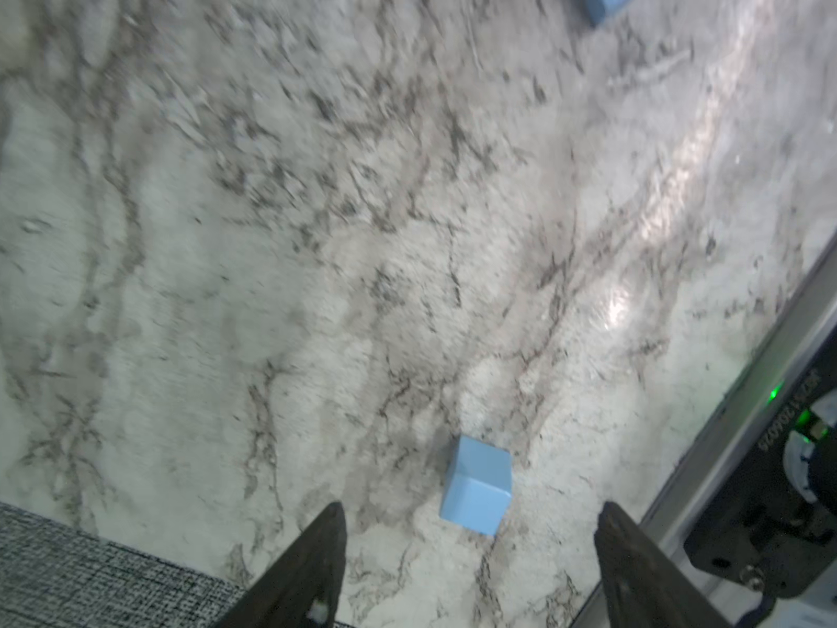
I'd like to know the width of the lone blue cube.
(A) 22 millimeters
(B) 52 millimeters
(C) 34 millimeters
(D) 15 millimeters

(C)

How far away does the lone blue cube sit from the point where this was shot?
(A) 83 millimeters
(B) 770 millimeters
(C) 367 millimeters
(D) 174 millimeters

(D)

